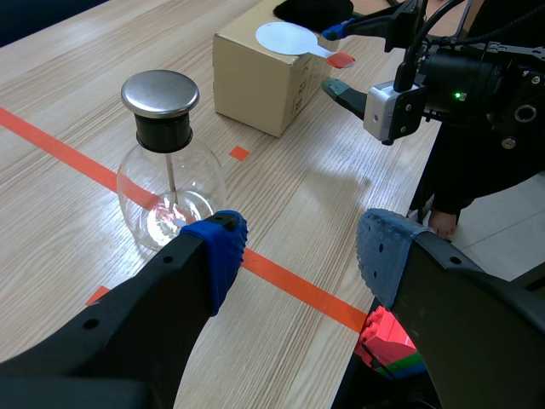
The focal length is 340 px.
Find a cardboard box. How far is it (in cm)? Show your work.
Location: (264, 87)
Endpoints: (227, 26), (294, 117)
Span in the image = √((294 − 227)² + (117 − 26)²) = 113 px
Actual span ≈ 13.0 cm
Depth = focal length × actual span ÷ span in the image = 340 × 13.0 ÷ 113 = 39.1 cm
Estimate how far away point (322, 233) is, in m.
0.35
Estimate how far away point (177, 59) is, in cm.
49.3
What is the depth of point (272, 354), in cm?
27.5
